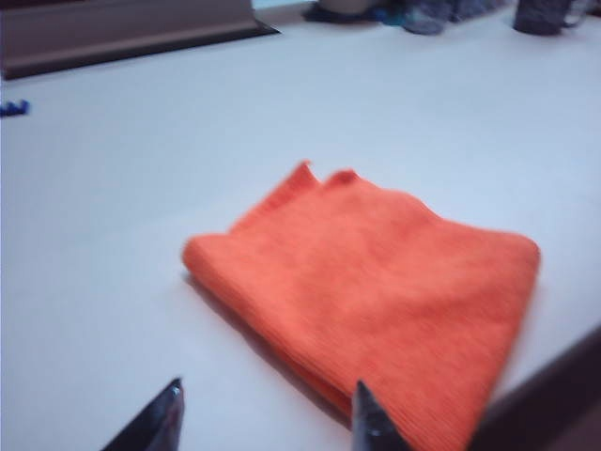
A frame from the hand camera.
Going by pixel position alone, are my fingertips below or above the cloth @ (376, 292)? below
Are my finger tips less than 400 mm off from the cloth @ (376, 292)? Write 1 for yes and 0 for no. 1
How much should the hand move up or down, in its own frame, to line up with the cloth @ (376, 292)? down: 67 mm
